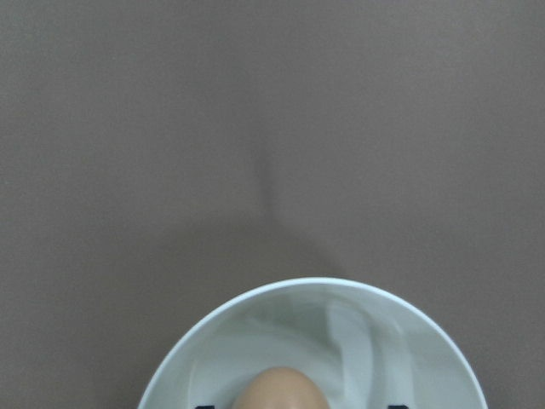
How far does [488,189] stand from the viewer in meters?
0.19

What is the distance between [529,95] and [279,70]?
121 mm

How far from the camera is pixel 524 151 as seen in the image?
188 mm

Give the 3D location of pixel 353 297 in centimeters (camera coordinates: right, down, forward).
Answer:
(3.1, 3.5, 15.2)

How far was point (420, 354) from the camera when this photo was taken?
15.0cm

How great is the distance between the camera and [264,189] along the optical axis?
0.18 metres

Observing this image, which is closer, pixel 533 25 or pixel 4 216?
pixel 4 216

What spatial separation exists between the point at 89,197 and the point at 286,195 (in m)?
0.09

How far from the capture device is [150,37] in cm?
18.0

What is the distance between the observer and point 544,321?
18.4 cm

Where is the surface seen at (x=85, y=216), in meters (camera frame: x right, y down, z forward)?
(-0.082, 0.004, 0.173)

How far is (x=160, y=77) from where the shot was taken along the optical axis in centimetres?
17.9

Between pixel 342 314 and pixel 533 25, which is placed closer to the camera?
pixel 342 314

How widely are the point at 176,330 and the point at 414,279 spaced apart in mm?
109

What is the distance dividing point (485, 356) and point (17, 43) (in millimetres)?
255

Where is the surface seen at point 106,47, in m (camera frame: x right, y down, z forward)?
(-0.075, -0.072, 0.178)

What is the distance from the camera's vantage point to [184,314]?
0.17 m

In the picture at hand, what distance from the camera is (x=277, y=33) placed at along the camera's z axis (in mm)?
183

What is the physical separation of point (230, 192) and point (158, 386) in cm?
8.3

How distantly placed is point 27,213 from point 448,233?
7.41 inches
